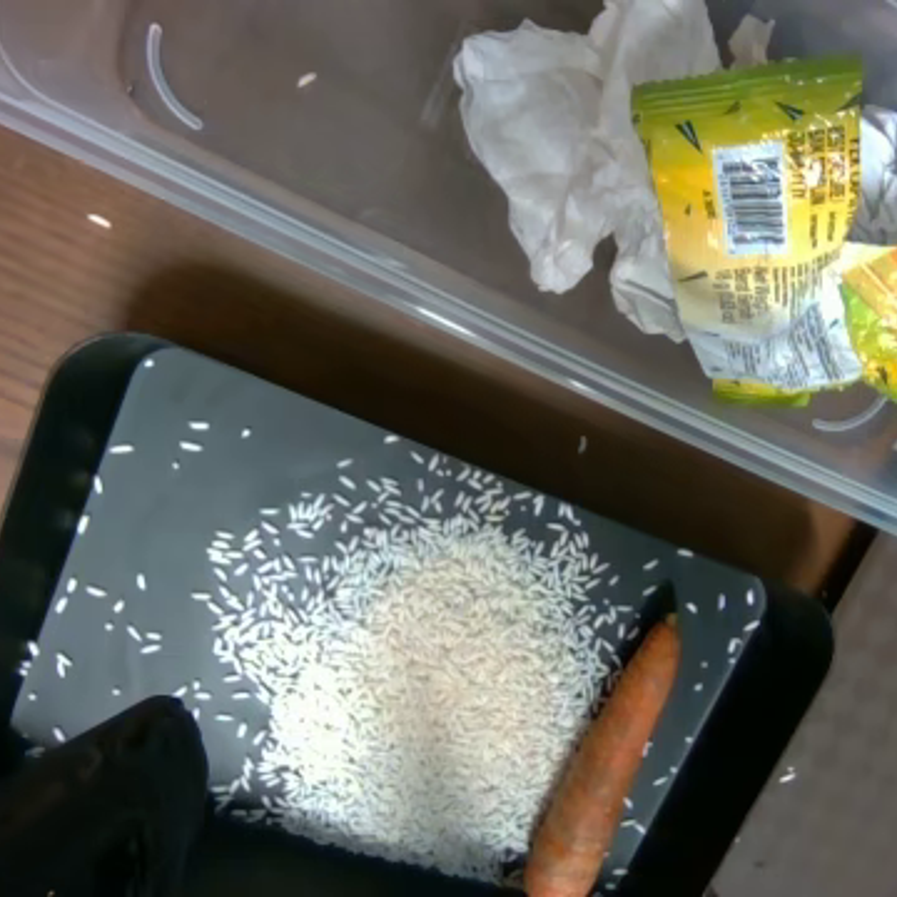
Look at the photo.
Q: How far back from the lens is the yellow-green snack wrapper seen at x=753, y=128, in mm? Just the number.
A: 203
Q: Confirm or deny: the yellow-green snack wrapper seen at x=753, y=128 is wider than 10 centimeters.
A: No
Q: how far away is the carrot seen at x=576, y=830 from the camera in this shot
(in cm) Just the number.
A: 31.3
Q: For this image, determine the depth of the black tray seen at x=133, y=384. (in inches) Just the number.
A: 10.5
